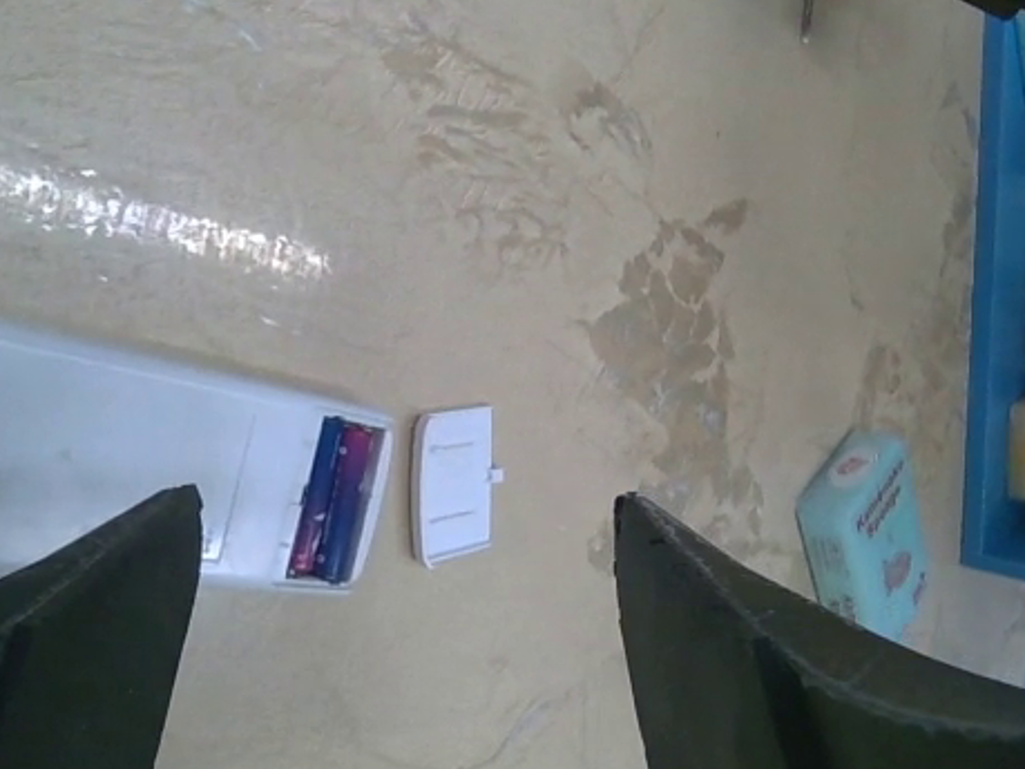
Which is more close to camera, the small white cover located at column 454, row 481 or the remote control located at column 61, row 468? Answer in a sentence.
The remote control is closer to the camera.

What is the longest dimension of the small white cover located at column 454, row 481? No need to be exact. Answer in a sentence.
It's about 5cm long.

How far is the remote control located at column 61, row 468 from the small white cover located at column 454, row 481? No need to be exact. Answer in a sentence.
That's roughly 13cm.

